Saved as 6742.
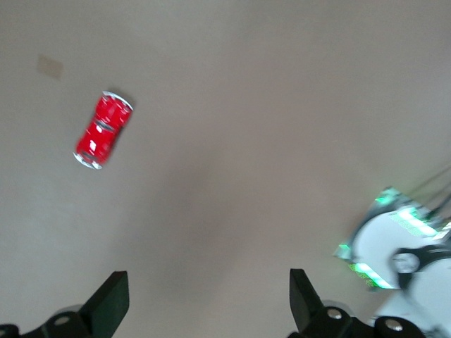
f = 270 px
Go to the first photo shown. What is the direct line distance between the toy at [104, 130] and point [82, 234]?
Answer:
My estimate is 19.8 centimetres.
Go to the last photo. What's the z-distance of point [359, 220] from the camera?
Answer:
Point [359, 220] sits about 60.5 centimetres away.
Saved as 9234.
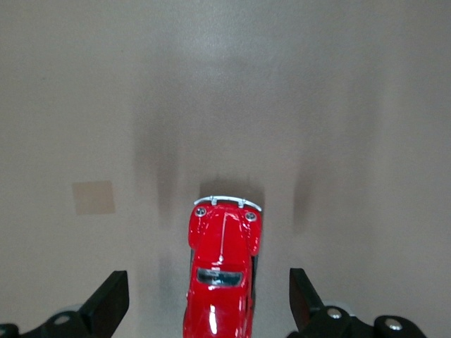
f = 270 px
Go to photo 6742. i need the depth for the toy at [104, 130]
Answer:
Roughly 39.2 centimetres from the viewpoint.
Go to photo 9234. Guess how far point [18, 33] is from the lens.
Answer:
Looks like 17.8 centimetres.
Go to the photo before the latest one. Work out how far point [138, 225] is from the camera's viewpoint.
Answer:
Depth: 48.6 centimetres.
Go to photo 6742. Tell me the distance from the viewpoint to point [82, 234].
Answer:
Maybe 46.8 centimetres.
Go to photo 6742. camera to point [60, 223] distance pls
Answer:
It's 45.2 centimetres away.
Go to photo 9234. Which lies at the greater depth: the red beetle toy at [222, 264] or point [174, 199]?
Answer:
Farther: point [174, 199]
